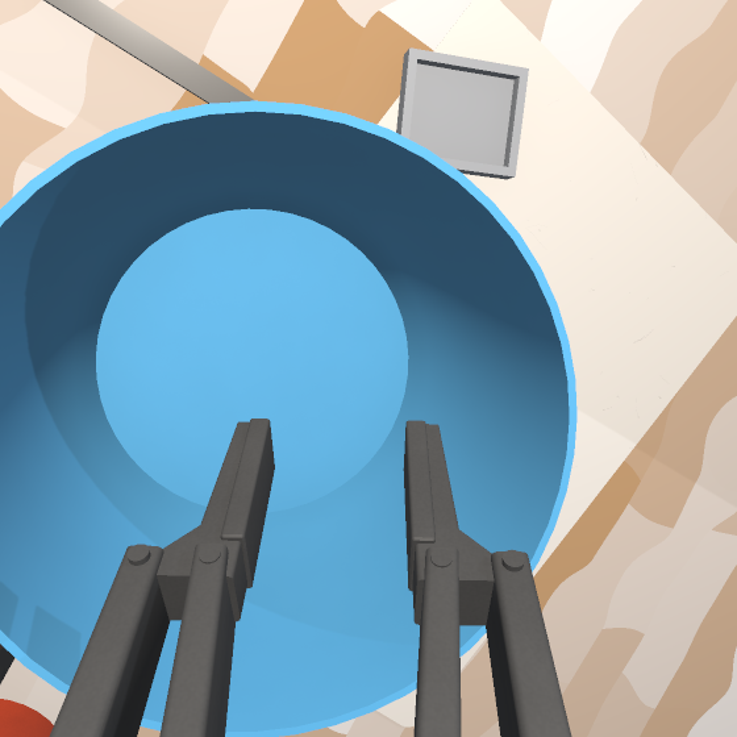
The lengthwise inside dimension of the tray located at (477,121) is 6 cm.
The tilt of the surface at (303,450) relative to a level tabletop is 0 degrees.
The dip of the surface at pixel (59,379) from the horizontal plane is 79 degrees.
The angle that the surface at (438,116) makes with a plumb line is 90 degrees.
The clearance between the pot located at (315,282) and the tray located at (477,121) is 5 cm.
